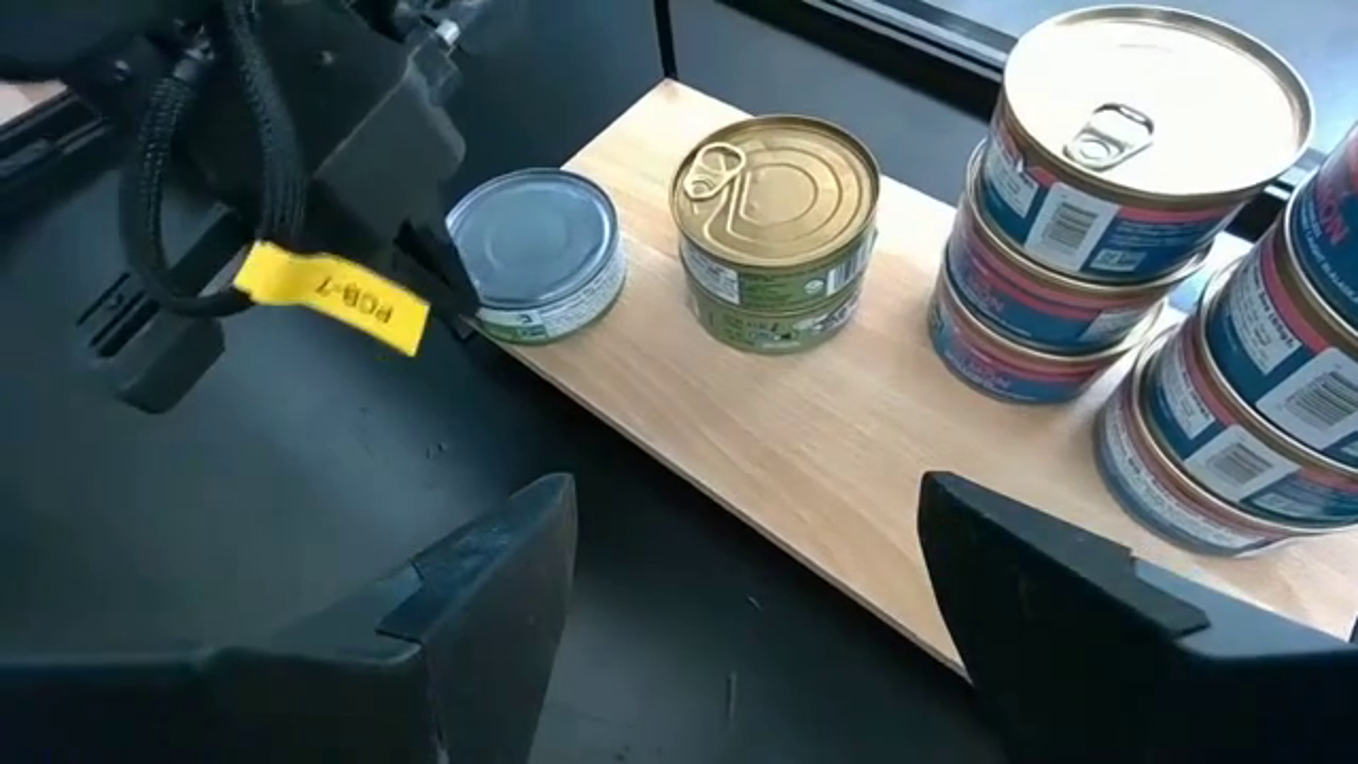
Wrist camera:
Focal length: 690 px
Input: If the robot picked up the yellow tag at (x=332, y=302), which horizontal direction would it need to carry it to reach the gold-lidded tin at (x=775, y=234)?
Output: right
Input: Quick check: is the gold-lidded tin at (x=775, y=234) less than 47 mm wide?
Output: No
